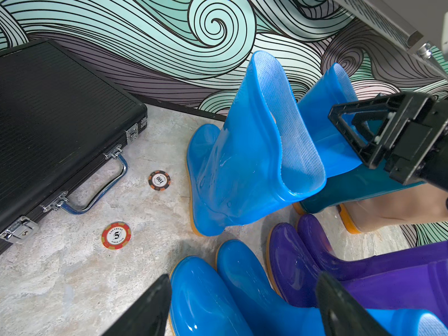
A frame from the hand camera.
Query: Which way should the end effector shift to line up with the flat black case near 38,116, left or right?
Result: Left.
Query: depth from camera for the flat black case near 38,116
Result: 278 millimeters.
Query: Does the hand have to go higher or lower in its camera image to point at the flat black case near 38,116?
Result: Up.
